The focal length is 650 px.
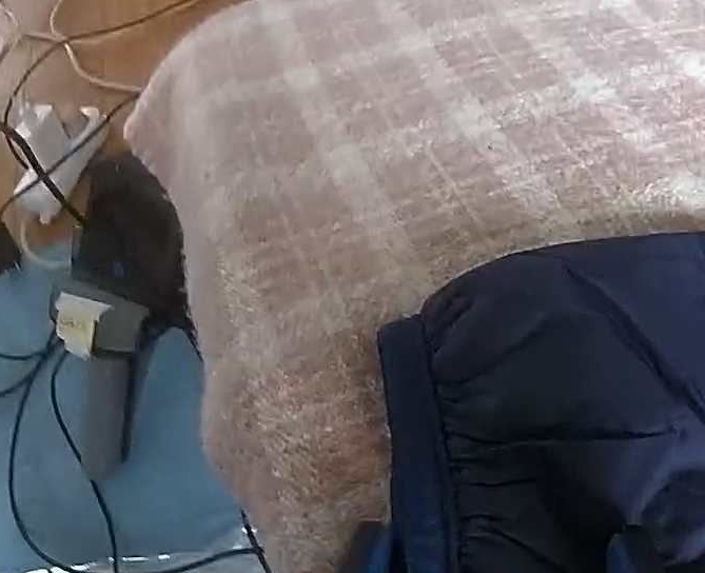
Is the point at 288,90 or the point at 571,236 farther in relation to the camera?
the point at 288,90

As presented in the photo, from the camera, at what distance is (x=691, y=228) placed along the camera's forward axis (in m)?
0.162

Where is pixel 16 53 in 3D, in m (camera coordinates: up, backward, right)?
(0.331, -0.786, -0.479)

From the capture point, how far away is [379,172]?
0.199 m

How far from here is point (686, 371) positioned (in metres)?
0.121

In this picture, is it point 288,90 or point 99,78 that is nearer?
point 288,90

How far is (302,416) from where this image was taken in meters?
0.157

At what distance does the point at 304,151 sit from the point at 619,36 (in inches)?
4.85

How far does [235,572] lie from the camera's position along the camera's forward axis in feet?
1.479

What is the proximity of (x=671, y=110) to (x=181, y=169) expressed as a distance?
17.4cm

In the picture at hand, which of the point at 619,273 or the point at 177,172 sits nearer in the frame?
the point at 619,273

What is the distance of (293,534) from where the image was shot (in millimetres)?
144

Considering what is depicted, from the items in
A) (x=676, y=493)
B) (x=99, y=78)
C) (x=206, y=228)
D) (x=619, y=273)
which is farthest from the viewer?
(x=99, y=78)

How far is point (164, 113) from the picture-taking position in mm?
258

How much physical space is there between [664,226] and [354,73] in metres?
0.124

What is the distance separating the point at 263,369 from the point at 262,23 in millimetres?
166

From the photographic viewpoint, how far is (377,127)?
21.1 cm

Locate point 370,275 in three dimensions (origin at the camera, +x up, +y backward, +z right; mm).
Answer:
(3, -177, 5)

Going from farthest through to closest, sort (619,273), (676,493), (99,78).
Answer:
(99,78) > (619,273) > (676,493)

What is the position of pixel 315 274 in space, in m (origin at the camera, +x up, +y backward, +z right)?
(0.003, -0.181, -0.010)

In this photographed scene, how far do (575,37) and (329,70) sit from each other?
9.2 cm

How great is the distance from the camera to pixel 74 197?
619 mm

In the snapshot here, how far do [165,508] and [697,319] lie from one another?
44.9cm
